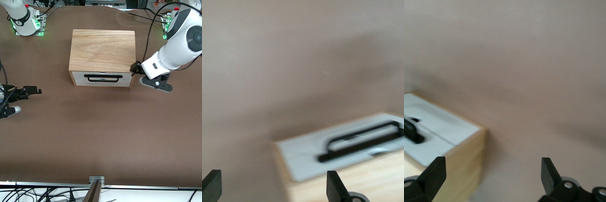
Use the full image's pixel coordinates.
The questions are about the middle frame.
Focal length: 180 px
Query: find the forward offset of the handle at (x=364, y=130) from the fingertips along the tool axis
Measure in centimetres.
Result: 24.3
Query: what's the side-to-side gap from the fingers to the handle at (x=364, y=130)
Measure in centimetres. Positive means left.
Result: -18.9
